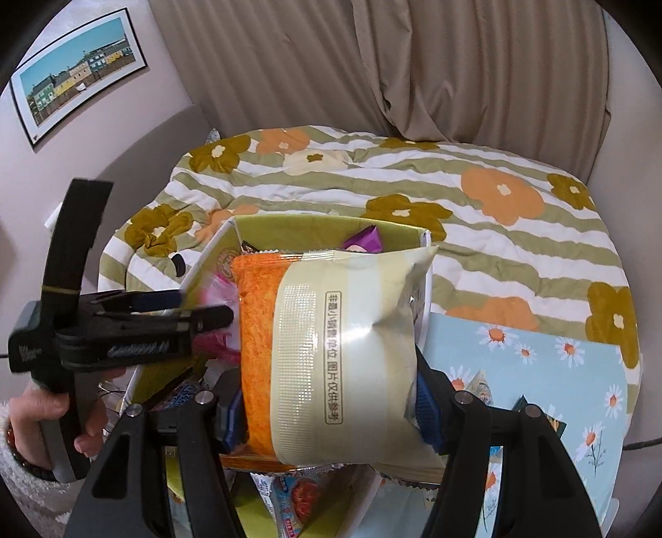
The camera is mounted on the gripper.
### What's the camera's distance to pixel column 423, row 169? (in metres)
Roughly 0.662 metres.

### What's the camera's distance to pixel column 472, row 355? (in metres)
Roughly 0.240 metres.

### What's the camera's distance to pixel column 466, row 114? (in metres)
Roughly 0.717 metres.

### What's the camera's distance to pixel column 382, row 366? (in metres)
Roughly 0.078 metres.

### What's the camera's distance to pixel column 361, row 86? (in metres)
Roughly 0.768 metres.

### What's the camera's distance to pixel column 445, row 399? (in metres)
Roughly 0.074 metres.

